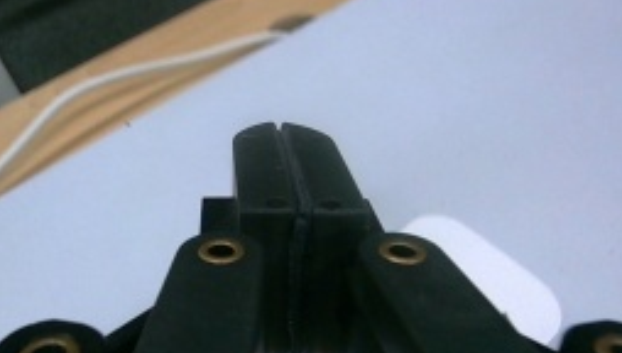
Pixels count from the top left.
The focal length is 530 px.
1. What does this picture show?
A black robot gripper with its jaws together is seen over a pale surface, with a white rounded object partly behind it and a white cable on wood in the background.
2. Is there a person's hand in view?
No, there is no hand in view.
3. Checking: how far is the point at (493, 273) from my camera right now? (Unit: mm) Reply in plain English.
The camera is 217 mm from the point at (493, 273).
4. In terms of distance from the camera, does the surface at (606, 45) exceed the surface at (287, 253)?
yes
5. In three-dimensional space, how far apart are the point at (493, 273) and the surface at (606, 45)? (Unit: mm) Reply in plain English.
Around 215 mm, point to point.
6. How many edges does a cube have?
A cube has twelve edges.
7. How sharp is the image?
Somewhat soft and low-resolution
